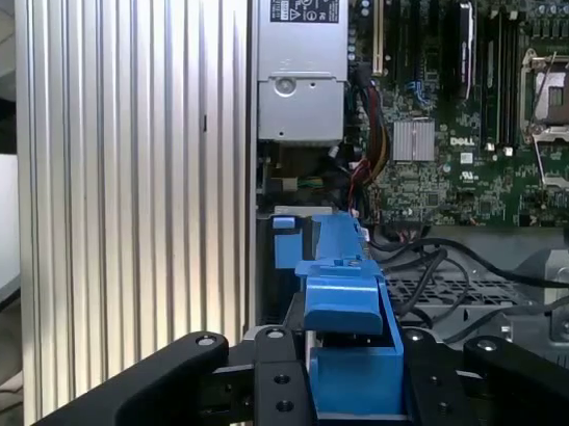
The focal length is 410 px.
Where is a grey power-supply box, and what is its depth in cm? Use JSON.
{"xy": [302, 0], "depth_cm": 29.8}
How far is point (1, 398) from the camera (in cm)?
57.2
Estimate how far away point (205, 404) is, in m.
0.107
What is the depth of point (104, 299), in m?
0.471
